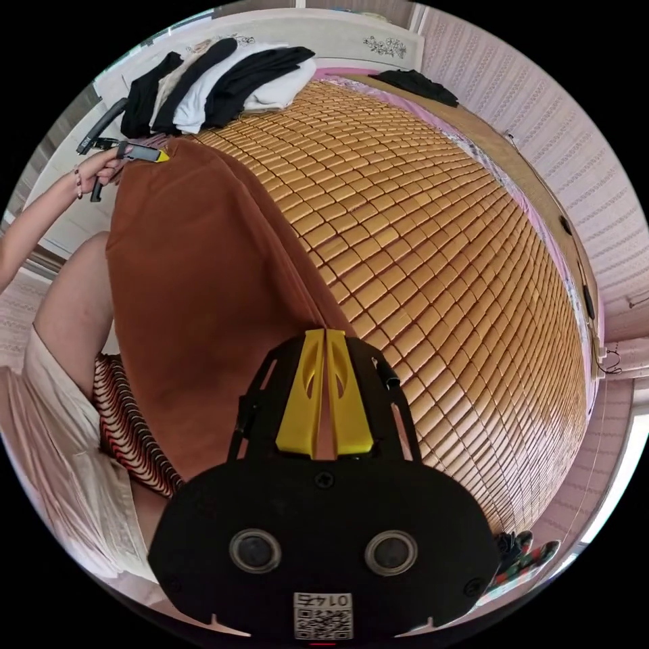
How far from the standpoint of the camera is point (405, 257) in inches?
9.54

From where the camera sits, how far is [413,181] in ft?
0.87

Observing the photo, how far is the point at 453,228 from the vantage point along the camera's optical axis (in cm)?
25.5

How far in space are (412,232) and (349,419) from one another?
11.29 inches

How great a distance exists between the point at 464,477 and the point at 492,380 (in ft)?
0.52

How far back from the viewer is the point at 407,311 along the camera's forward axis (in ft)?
0.75

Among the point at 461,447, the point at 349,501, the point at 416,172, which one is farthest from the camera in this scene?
the point at 416,172

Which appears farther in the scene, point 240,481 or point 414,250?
point 414,250

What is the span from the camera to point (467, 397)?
21.2 cm

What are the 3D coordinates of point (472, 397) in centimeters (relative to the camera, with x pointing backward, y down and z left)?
(-21.2, 9.5, -21.2)

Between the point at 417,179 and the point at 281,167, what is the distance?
25.2 centimetres

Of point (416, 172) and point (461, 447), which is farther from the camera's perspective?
point (416, 172)

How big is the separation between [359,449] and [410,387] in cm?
18.3

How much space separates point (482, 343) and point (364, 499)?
0.30 metres

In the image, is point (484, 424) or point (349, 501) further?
point (484, 424)

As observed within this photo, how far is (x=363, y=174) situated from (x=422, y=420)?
389 mm

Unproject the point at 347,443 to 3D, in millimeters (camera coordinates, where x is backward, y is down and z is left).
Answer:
(-59, 39, -8)

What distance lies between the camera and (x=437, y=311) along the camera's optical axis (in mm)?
232

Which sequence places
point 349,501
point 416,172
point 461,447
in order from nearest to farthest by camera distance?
point 349,501
point 461,447
point 416,172

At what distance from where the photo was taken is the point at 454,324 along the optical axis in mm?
230

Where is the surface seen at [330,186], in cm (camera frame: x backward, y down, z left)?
(-24.9, -22.6, -1.0)

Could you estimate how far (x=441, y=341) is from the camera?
0.22 meters

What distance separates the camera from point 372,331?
0.725 ft
